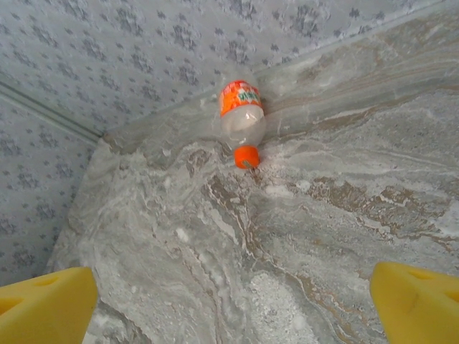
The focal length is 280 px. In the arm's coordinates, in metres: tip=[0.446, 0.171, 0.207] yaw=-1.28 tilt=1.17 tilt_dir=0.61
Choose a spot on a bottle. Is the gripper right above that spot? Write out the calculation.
Bottle: at (241, 110)
Spot straight below the gripper: (380, 327)
Offset right in the picture ≈ -0.078 m
Offset up in the picture ≈ 0.246 m
Picture right, in the arm's axes = (cos(yaw), sin(yaw)) = (cos(-1.28), sin(-1.28)) = (0.287, -0.958)
Picture up, in the arm's axes = (-sin(yaw), cos(yaw)) = (0.958, 0.287)
Move = offset right · picture right + offset up · picture up = -0.078 · (0.287, -0.958) + 0.246 · (0.958, 0.287) = (0.213, 0.145) m
Goal = tip + move = (0.446, 0.171) + (0.213, 0.145) = (0.659, 0.316) m
Distance to move = √(0.213² + 0.145²) = 0.258 m
Lined up (within 0.02 m)? 0.258 ≥ 0.02, so no
